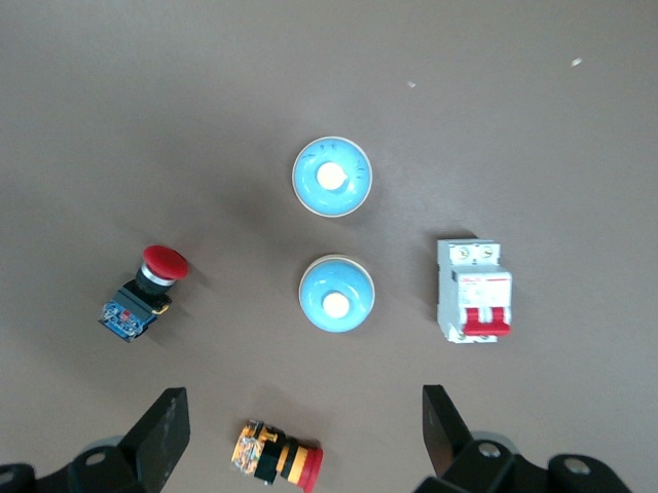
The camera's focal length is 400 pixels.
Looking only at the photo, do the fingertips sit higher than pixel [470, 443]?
Yes.
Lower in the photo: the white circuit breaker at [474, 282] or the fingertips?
The fingertips are lower in the photo.
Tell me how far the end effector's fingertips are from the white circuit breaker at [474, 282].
It's 0.158 meters.
